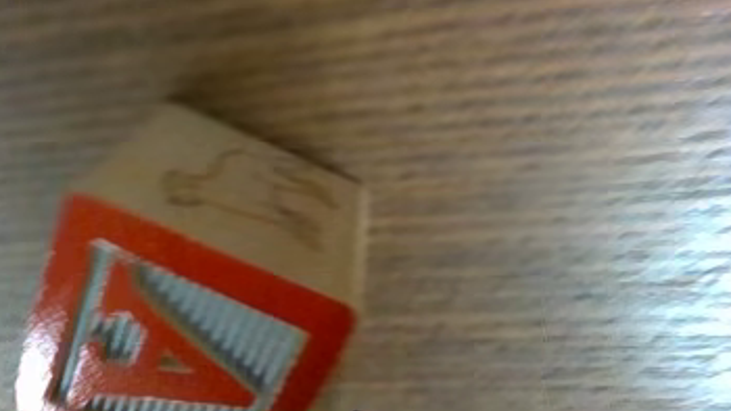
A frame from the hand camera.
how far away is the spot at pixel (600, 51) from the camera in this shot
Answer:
8.4 centimeters
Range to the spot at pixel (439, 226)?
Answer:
9.3 centimeters
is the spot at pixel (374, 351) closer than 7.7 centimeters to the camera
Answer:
No
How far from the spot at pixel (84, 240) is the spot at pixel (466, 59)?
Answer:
4.9 centimeters
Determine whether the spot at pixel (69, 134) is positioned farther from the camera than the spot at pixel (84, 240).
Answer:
Yes
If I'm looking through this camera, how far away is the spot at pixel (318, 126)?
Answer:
8.8 centimeters
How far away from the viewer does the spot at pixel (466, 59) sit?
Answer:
8.4 centimeters
